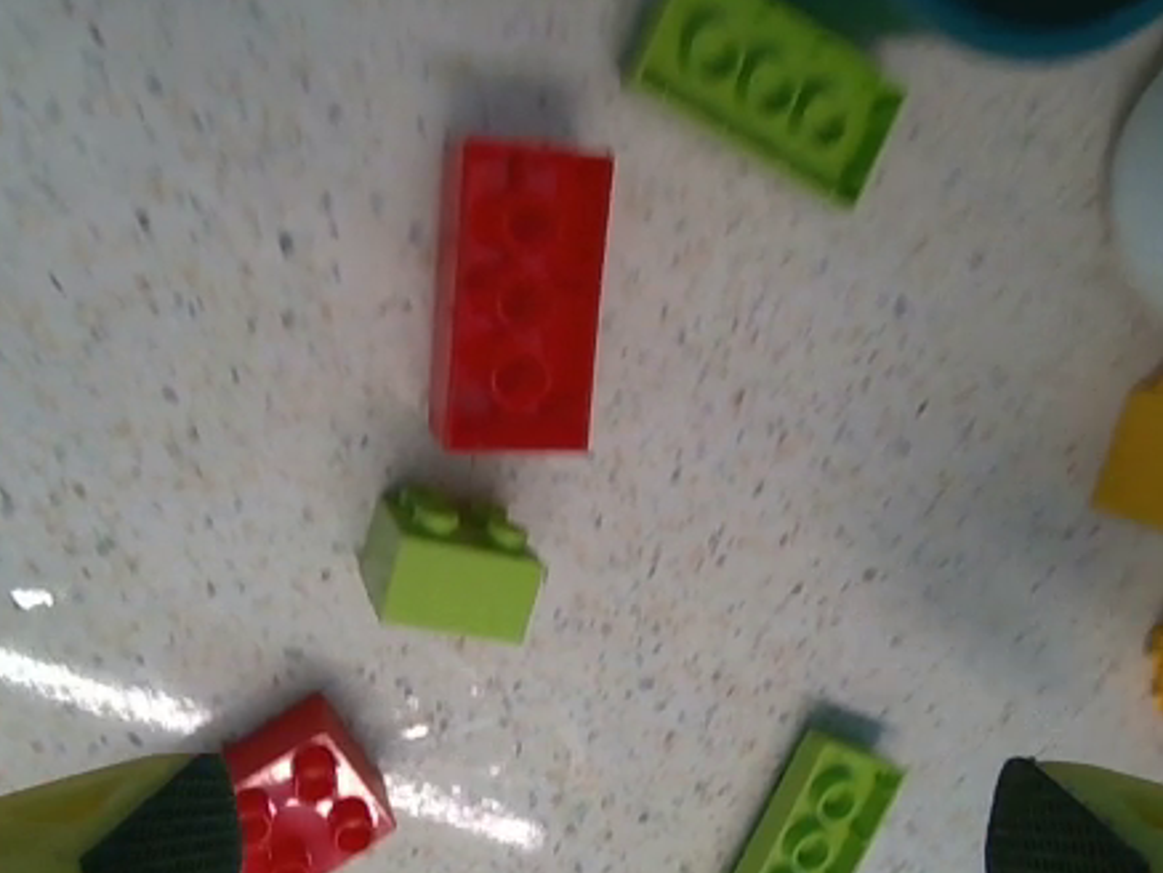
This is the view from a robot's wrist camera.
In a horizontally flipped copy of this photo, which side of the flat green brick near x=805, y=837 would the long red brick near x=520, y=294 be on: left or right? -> right
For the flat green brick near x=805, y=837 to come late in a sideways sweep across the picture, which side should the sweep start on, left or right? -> left
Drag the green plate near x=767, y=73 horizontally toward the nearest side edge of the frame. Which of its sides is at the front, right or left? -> right
